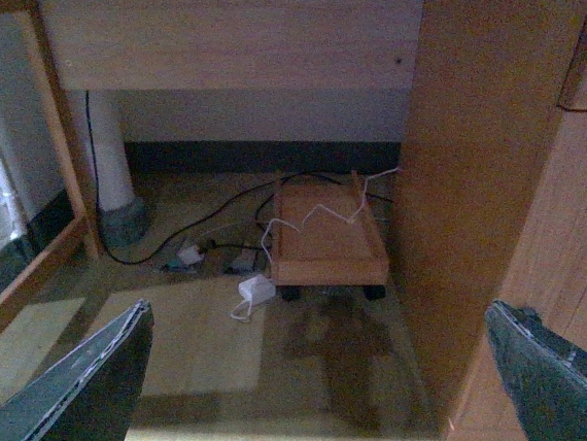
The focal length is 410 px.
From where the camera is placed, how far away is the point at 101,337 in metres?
0.082

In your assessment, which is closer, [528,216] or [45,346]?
[528,216]

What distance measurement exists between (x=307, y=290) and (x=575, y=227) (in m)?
0.603

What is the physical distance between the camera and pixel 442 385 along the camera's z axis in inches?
24.13

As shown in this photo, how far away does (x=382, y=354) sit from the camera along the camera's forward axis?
779 mm

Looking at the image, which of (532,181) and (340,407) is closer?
(532,181)

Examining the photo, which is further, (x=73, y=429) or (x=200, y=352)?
(x=200, y=352)

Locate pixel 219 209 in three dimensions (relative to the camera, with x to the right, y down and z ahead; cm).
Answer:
(-23.1, -3.4, 128.1)

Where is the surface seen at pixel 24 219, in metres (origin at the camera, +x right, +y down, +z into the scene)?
(-0.612, -0.001, 0.909)

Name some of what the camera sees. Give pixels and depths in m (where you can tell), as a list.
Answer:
- small wooden wheeled stand (325, 238)
- white adapter (256, 291): 0.898 m

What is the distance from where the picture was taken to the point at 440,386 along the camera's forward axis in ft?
2.039

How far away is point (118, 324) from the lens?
0.280ft

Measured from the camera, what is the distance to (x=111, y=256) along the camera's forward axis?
1065 mm

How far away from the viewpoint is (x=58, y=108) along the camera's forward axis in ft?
2.764

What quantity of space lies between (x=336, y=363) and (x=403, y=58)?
59.3cm

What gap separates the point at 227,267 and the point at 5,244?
0.497 metres

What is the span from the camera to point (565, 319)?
0.475 metres

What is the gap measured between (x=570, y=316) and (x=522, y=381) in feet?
1.555
